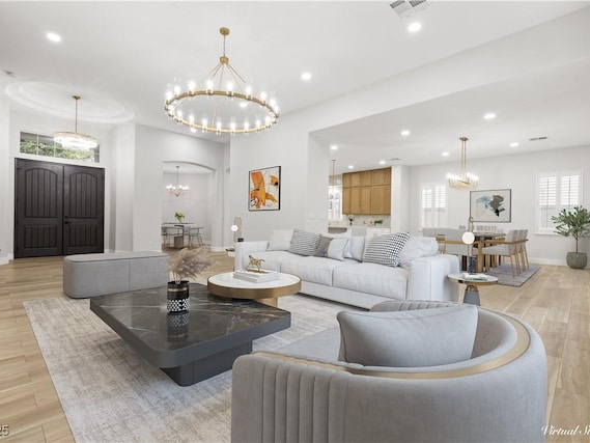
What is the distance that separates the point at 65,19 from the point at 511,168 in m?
9.72

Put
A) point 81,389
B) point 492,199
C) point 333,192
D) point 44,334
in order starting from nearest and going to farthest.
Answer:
point 81,389 < point 44,334 < point 492,199 < point 333,192

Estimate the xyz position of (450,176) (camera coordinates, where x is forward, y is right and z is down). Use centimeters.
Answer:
(770, 362, -104)

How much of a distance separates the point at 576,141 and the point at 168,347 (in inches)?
351

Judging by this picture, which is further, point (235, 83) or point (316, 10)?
point (235, 83)

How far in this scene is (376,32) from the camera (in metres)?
3.72

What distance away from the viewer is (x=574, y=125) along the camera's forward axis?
230 inches

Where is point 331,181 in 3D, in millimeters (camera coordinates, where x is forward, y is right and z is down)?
(12632, 1390, -1573)

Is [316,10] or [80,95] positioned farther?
[80,95]

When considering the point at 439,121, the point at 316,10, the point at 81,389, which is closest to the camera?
the point at 81,389

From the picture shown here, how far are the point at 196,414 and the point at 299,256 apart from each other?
3002 millimetres

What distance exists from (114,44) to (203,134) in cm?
439

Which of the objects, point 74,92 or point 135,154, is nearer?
point 74,92

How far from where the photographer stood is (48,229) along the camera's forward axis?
727 cm

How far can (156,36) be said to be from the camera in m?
3.82

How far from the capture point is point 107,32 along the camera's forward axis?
3.75 metres

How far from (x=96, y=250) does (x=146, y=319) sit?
7.29 metres

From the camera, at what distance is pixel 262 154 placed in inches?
273

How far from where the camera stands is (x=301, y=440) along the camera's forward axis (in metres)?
0.80

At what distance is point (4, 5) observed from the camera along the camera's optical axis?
3287 millimetres

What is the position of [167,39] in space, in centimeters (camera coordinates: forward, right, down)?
(388, -156, -222)

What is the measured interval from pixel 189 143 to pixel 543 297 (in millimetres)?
7967

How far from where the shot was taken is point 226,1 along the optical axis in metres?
3.20
